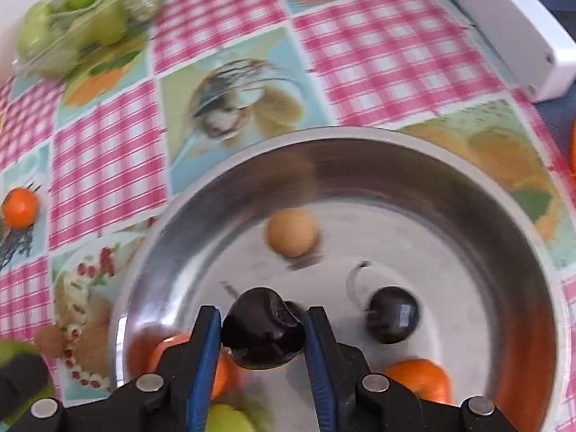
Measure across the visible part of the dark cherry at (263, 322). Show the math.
Physical span: about 2.8 cm
Opposite edges: (263, 287), (263, 369)
Span in pixels = 369 - 287 = 82 px
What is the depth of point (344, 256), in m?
0.186
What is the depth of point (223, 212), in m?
0.199
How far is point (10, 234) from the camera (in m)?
0.285
